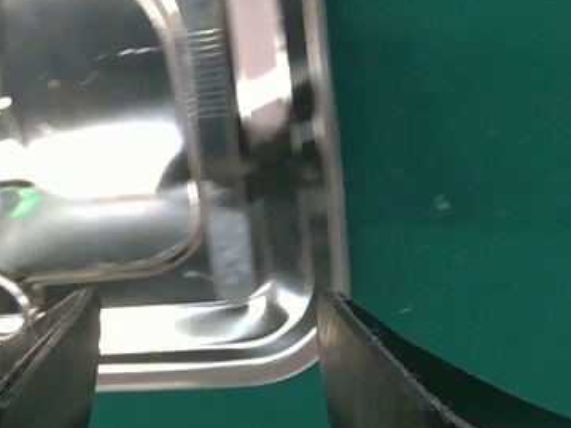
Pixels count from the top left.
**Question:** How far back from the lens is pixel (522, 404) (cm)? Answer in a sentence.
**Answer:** Seen from the camera, pixel (522, 404) lies at a depth of 8.5 cm.

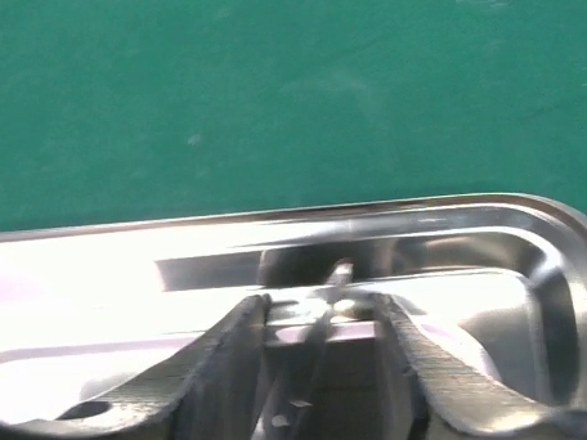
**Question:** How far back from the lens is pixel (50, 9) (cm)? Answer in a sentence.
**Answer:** Seen from the camera, pixel (50, 9) lies at a depth of 17.8 cm.

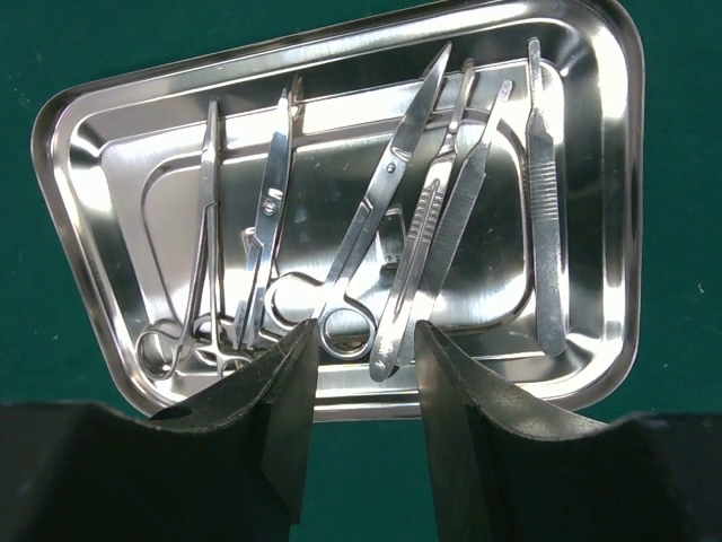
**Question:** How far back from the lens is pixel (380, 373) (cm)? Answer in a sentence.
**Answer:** Seen from the camera, pixel (380, 373) lies at a depth of 21.1 cm.

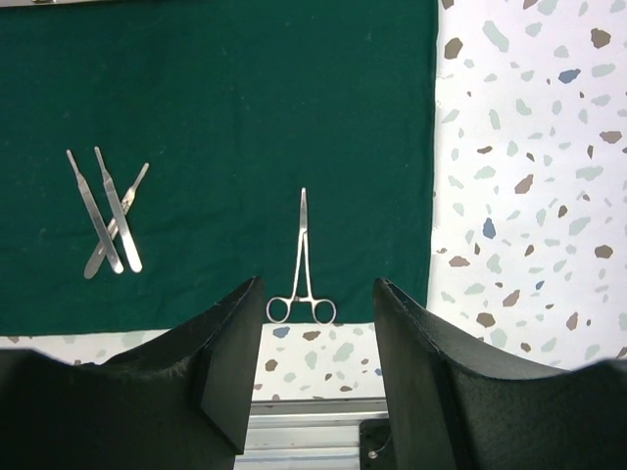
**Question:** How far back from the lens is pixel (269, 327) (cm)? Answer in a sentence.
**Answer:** Seen from the camera, pixel (269, 327) lies at a depth of 40.8 cm.

